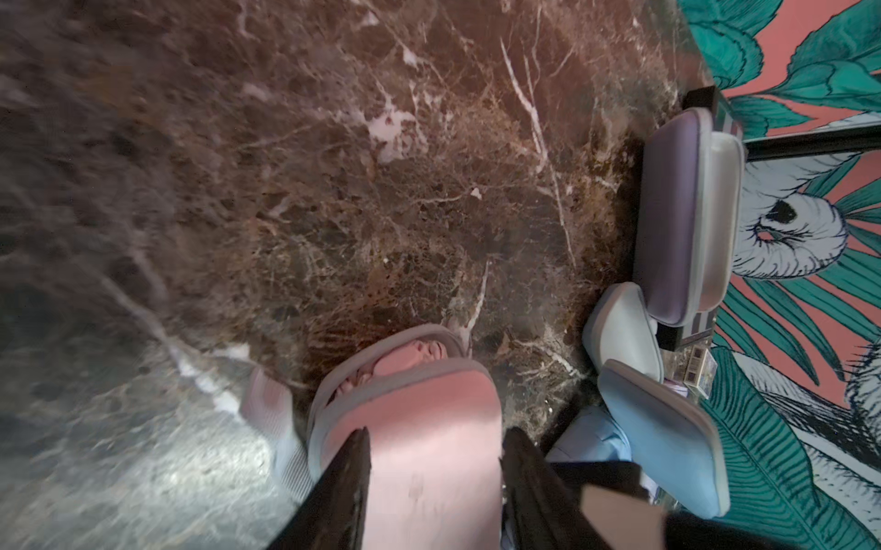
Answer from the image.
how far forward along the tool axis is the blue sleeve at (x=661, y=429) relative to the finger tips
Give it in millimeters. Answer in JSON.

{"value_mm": 86}

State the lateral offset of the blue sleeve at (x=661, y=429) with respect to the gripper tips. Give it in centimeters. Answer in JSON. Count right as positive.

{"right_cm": 16.5}

